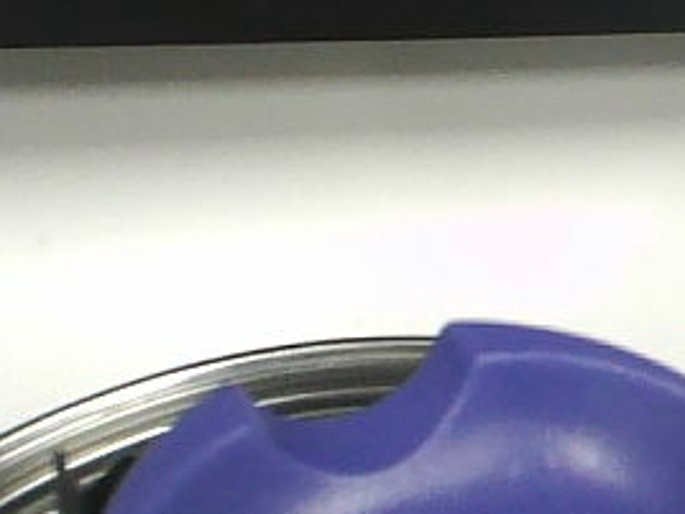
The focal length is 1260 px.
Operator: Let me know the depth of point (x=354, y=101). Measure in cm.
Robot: around 41.2cm
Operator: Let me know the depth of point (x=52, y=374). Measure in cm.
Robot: around 42.4cm
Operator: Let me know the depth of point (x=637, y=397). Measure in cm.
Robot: around 10.1cm
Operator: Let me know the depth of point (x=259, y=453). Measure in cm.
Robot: around 9.9cm
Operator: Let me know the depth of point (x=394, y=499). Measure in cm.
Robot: around 9.9cm
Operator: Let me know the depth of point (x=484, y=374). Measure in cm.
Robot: around 10.3cm
